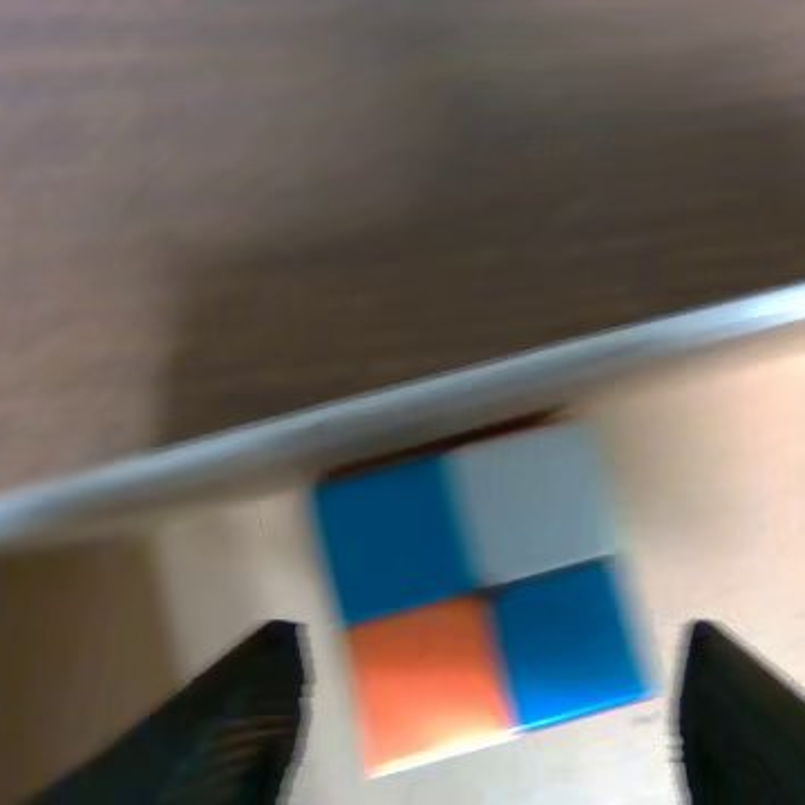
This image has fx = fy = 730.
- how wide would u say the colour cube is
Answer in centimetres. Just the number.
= 4.6
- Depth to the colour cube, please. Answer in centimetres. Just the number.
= 12.4
